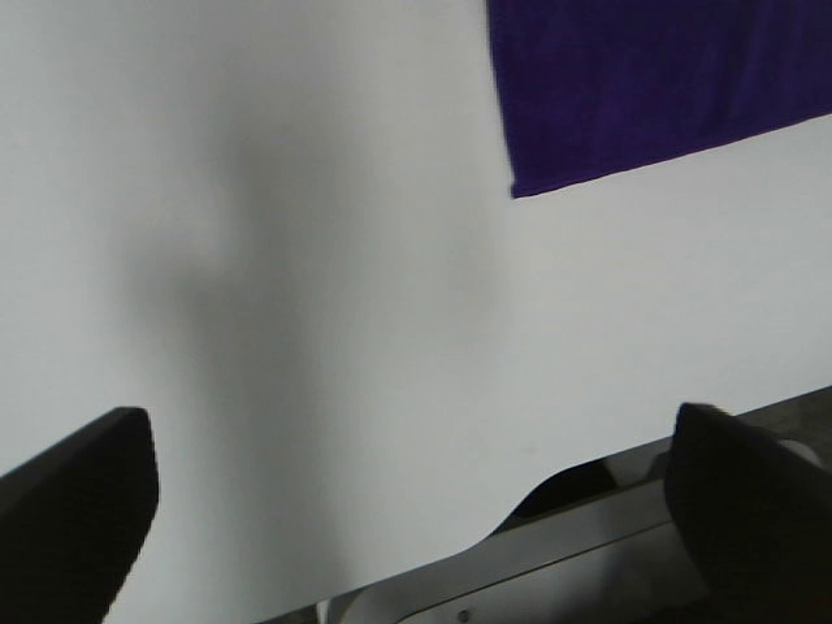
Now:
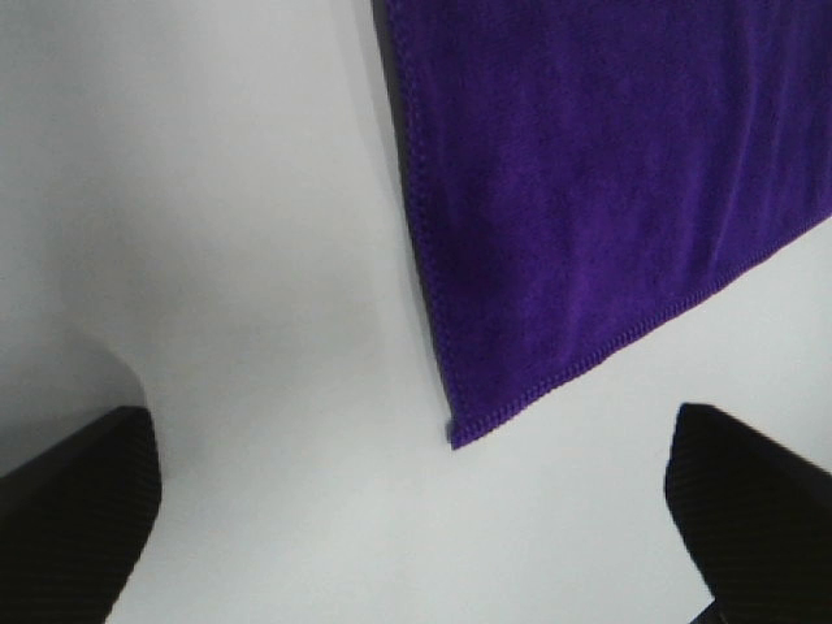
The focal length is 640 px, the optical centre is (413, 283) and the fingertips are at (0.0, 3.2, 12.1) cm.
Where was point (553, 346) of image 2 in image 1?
[588, 149]
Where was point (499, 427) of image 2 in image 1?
[546, 192]
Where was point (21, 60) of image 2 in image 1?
out of view
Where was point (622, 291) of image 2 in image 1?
[646, 124]
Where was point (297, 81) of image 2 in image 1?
out of view
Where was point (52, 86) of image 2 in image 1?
out of view
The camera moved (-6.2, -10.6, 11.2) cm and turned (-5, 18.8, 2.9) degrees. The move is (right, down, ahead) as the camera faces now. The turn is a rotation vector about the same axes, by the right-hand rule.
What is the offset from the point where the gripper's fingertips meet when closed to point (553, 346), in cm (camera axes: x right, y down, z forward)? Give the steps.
In image 1: (588, 149)
Lens distortion: small
Corrected for the turn = (588, 149) rotated by (5, -18.8, -2.9) degrees = (367, 91)
Disparity in y = 91 - 346 = -255 px
Pixels from centre = 91 - 283 = -192 px
Depth = (focal length × move down - pixels from centre × move ahead) / disparity = (640 × (-10.6) - (-192) × 11.2) / (-255) = (-6784 - (-2150.4)) / (-255) = -4633.6 / (-255) = 18.2 cm
Right of the camera = (x - centre x) × depth / focal length = (553 - 413) × 18.2 / 640 = 4.0 cm
Down from the camera = (y - centre y) × depth / focal length = (346 - 283) × 18.2 / 640 = 1.8 cm
Offset = (right, down, depth) - fingertips = (4.0, 1.8, 18.2) - (0.0, 3.2, 12.1) = (4.0, -1.4, 6.1) cm
Is that point where the fingertips would close? no
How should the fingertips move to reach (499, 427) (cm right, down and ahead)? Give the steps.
In image 1: (546, 192)
Lens distortion: small
Corrected for the turn = (546, 192) rotated by (5, -18.8, -2.9) degrees = (328, 134)
Disparity in y = 134 - 427 = -293 px
Pixels from centre = 134 - 283 = -149 px
Depth = (focal length × move down - pixels from centre × move ahead) / disparity = (640 × (-10.6) - (-149) × 11.2) / (-293) = (-6784 - (-1668.8)) / (-293) = -5115.2 / (-293) = 17.5 cm
Right of the camera = (x - centre x) × depth / focal length = (499 - 413) × 17.5 / 640 = 2.4 cm
Down from the camera = (y - centre y) × depth / focal length = (427 - 283) × 17.5 / 640 = 3.9 cm
Offset = (right, down, depth) - fingertips = (2.4, 3.9, 17.5) - (0.0, 3.2, 12.1) = (2.4, 0.7, 5.4) cm
Is that point where the fingertips would close? no
